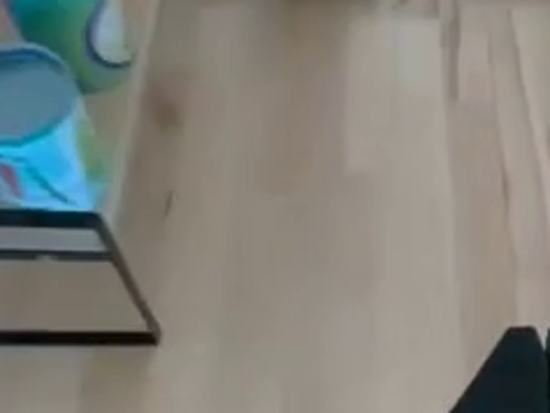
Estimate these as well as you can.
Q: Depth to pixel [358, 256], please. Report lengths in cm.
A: Around 62.4 cm.
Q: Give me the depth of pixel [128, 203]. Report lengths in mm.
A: The depth is 664 mm.
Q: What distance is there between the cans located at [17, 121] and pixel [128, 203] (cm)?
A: Around 24.4 cm.
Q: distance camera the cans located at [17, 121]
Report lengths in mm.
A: Close to 423 mm.
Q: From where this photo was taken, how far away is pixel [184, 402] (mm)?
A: Close to 570 mm.
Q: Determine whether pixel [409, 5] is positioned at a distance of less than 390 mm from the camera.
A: no
